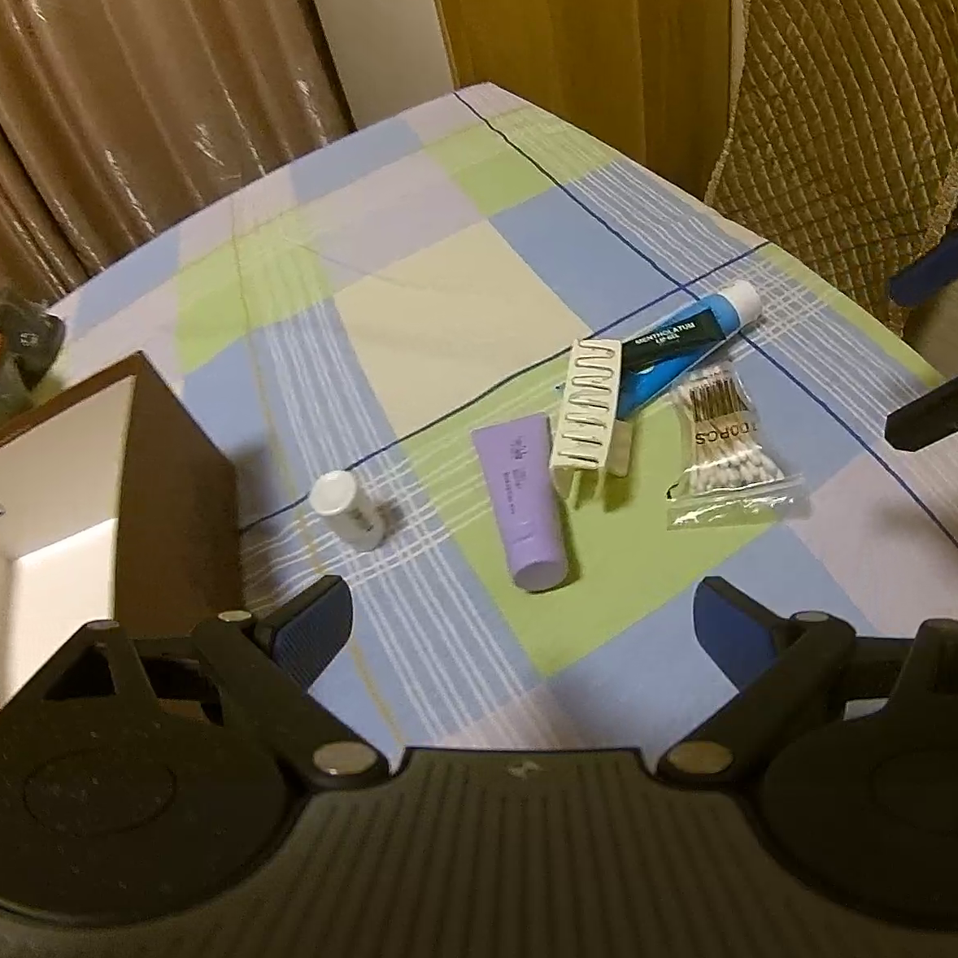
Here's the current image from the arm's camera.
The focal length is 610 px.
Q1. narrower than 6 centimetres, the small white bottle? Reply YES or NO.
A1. YES

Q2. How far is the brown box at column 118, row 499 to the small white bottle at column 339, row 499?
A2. The distance is about 11.1 centimetres.

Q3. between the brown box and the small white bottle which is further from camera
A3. I think the small white bottle.

